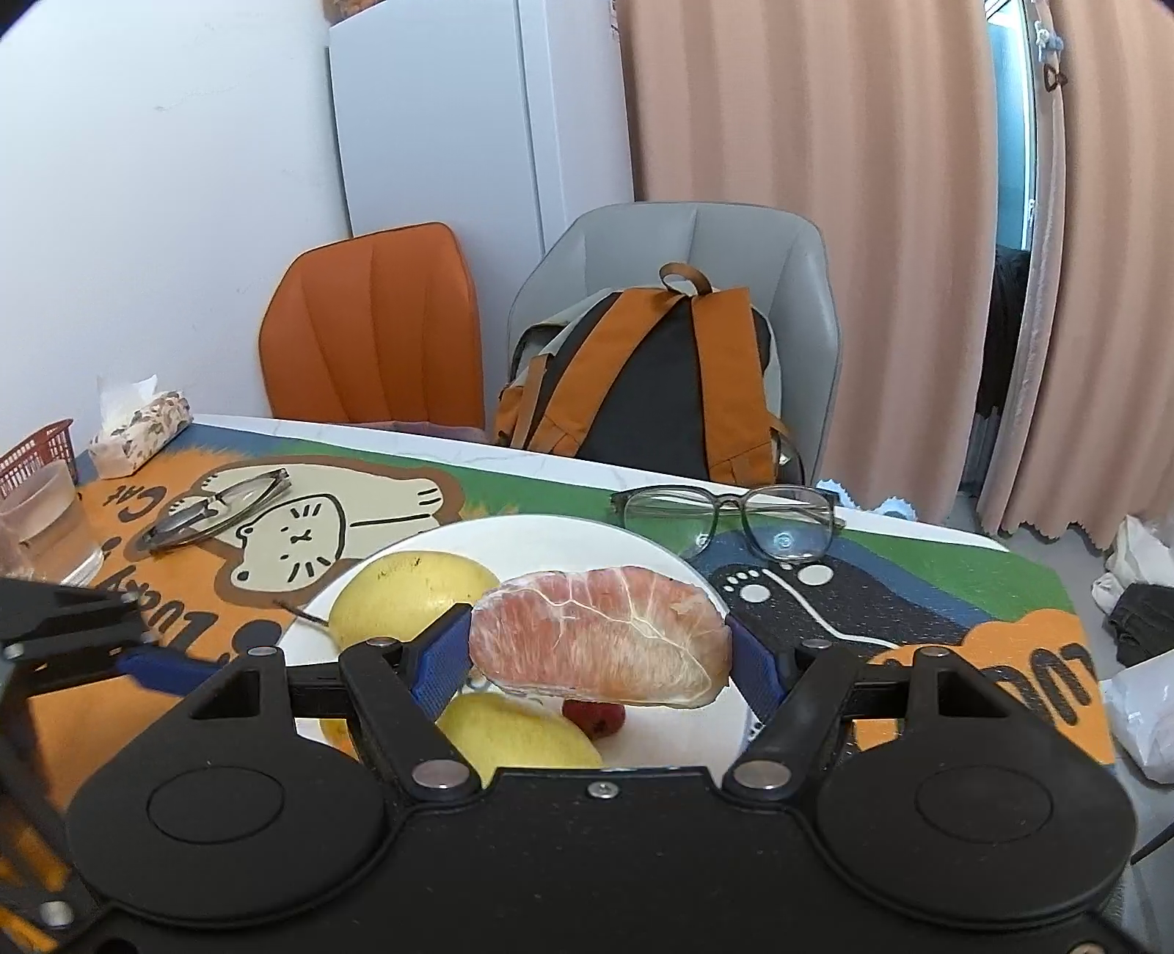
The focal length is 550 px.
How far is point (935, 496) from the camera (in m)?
1.31
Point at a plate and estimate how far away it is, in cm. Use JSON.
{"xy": [519, 544], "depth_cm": 27.7}
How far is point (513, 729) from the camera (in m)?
0.15
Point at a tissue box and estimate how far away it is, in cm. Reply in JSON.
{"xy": [144, 432], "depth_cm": 49.4}
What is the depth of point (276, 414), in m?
0.99
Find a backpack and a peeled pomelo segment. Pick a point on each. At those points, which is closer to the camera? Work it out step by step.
Backpack: pixel (666, 379), depth ≈ 60.1 cm
Peeled pomelo segment: pixel (617, 634), depth ≈ 13.3 cm
Compare the depths: 13.3 < 60.1
Closer: peeled pomelo segment
